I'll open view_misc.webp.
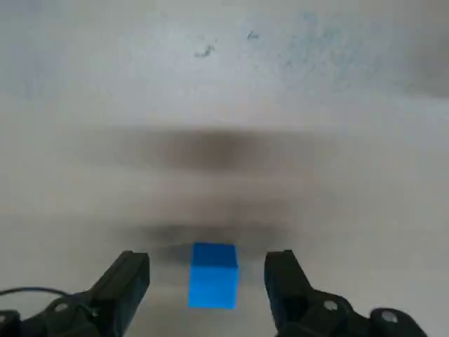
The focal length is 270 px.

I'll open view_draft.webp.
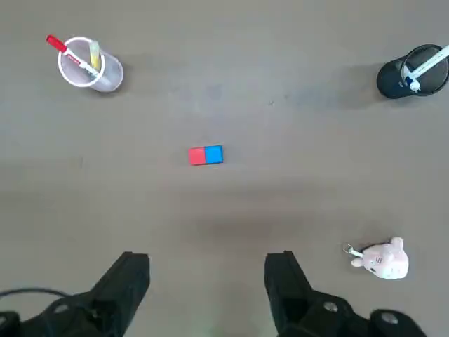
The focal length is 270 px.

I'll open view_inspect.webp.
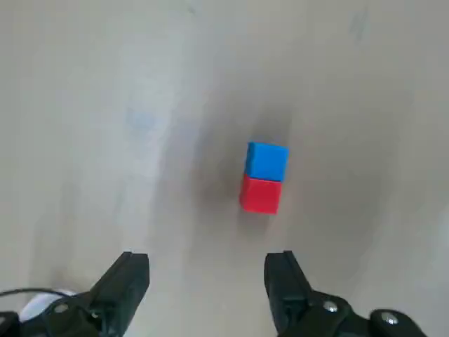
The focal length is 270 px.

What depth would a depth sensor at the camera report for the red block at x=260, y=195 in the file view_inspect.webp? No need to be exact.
11 in
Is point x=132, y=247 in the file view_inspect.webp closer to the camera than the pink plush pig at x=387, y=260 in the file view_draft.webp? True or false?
true
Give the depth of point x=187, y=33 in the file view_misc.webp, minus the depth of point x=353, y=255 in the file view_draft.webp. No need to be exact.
-18 in
